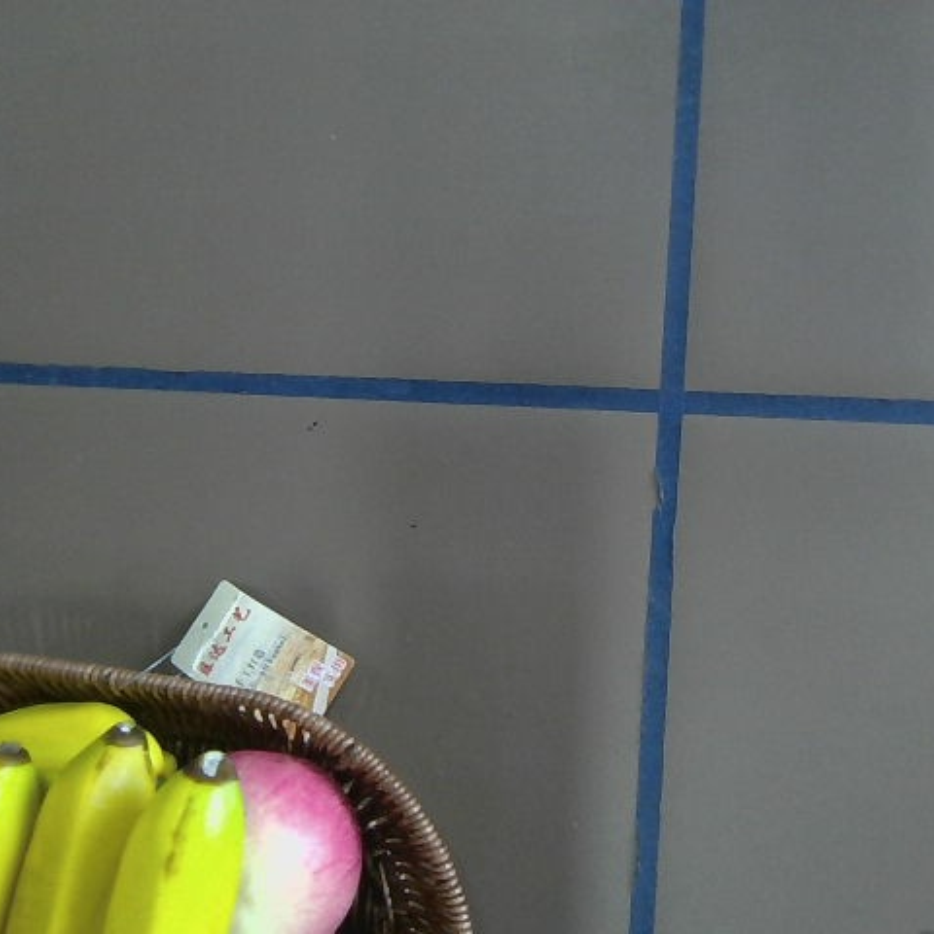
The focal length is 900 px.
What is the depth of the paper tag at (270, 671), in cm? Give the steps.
True span ≈ 7.3 cm
Endpoints: (191, 624), (328, 706)
Span in pixels = √((328 − 191)² + (706 − 624)²) = 160 px
Distance from the camera = focal length × true span ÷ span in pixels = 900 × 7.3 ÷ 160 = 41.1 cm
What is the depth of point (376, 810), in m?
0.372
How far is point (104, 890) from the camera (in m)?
0.305
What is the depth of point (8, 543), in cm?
42.4
